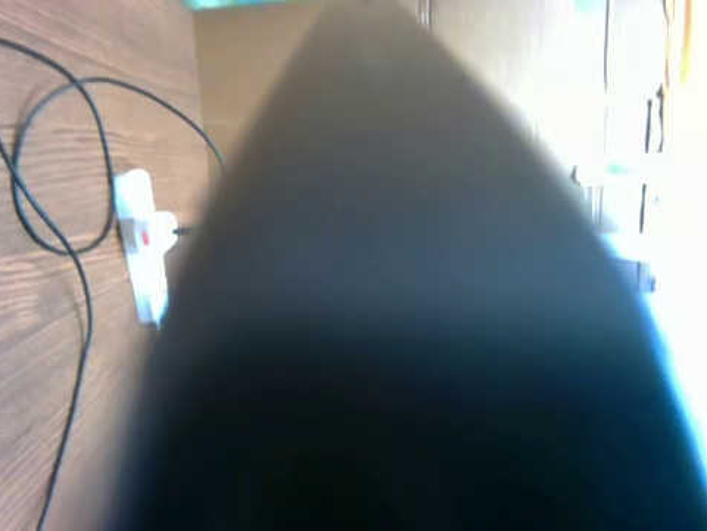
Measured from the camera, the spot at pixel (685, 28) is 86 cm away.
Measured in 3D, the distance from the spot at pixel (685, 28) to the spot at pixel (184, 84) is 88 cm.
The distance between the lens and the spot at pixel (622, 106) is 89 cm.
